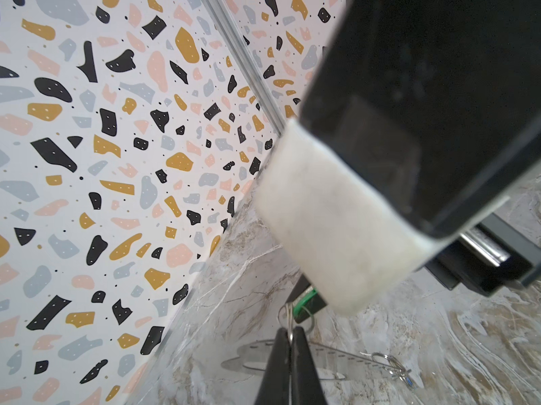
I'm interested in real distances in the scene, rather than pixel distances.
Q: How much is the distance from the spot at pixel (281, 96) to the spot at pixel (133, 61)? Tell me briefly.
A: Best guess: 40 cm.
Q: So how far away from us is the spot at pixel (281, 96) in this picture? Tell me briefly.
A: Roughly 73 cm from the viewpoint.
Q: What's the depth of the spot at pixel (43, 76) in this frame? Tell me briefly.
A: 40 cm or so.
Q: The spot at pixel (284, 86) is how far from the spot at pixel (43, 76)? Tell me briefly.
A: I get 52 cm.
